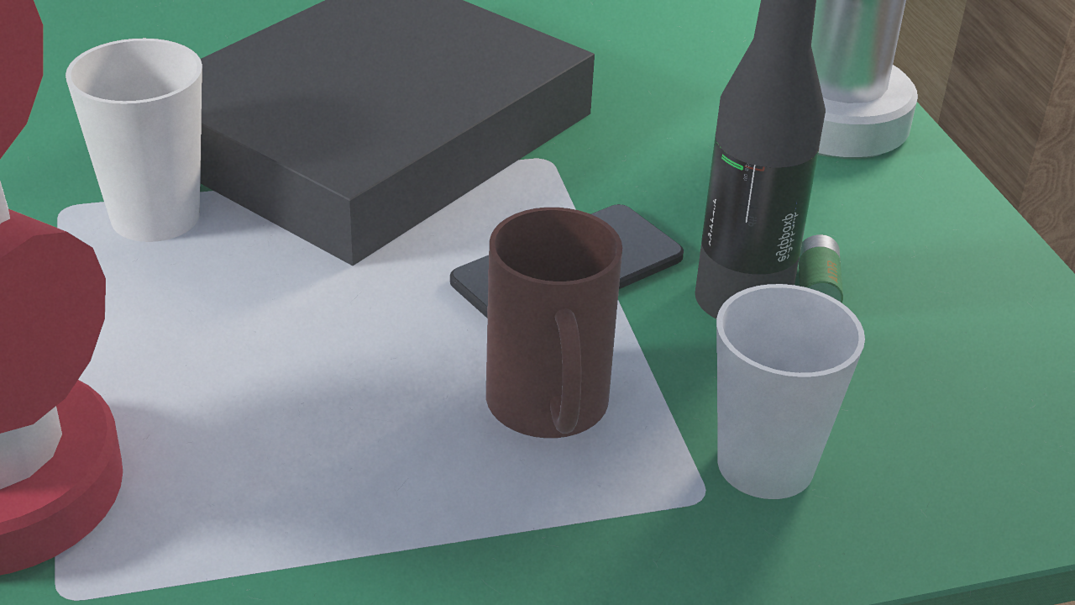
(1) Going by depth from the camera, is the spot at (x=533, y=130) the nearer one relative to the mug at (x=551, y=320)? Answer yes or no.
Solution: No.
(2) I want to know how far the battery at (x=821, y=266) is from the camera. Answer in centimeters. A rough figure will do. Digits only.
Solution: 92
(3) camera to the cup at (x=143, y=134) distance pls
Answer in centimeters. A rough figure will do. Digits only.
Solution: 90
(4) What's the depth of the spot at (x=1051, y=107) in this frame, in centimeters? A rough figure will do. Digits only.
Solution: 182
